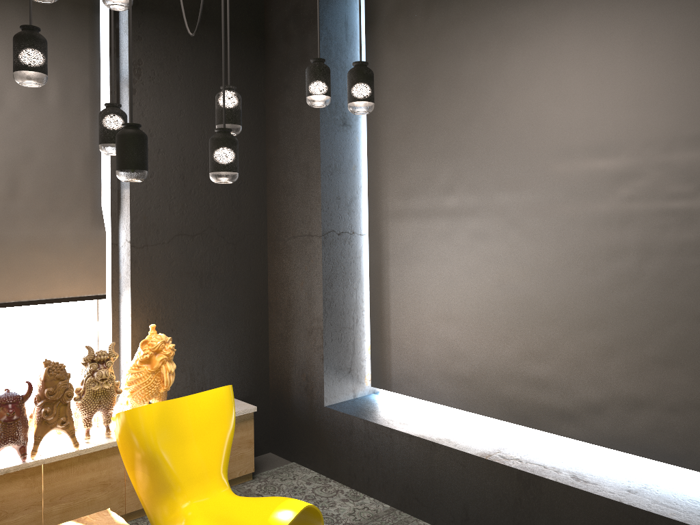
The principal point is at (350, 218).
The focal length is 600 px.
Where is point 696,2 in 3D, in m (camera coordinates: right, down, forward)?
(1.66, -1.03, 2.88)

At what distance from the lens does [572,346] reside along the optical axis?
11.0 ft

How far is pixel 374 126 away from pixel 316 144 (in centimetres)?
48

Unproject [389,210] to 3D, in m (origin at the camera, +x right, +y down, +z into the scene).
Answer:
(0.29, -0.06, 4.40)

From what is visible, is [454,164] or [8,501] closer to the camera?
[8,501]

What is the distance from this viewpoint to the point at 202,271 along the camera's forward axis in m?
4.43

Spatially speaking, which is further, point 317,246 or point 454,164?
point 317,246

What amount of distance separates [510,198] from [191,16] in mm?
2646

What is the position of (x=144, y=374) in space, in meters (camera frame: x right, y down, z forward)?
(-1.24, 0.94, 3.64)

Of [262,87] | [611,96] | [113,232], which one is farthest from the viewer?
[262,87]

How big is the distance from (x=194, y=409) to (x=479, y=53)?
2705 millimetres

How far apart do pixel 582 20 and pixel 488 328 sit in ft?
6.14

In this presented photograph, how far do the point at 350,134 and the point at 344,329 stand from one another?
4.73ft

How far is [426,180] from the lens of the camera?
13.6ft

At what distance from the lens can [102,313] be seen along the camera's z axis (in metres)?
4.33

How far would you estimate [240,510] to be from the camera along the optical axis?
9.77 feet

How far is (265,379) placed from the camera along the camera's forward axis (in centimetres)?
477

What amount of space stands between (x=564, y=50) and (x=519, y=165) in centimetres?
69

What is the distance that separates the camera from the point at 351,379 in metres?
4.46

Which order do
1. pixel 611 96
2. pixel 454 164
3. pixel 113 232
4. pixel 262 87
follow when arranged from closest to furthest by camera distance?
pixel 611 96 → pixel 454 164 → pixel 113 232 → pixel 262 87

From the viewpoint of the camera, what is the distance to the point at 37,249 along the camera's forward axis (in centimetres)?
389

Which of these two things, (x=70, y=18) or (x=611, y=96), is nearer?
(x=611, y=96)

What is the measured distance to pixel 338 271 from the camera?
441 centimetres
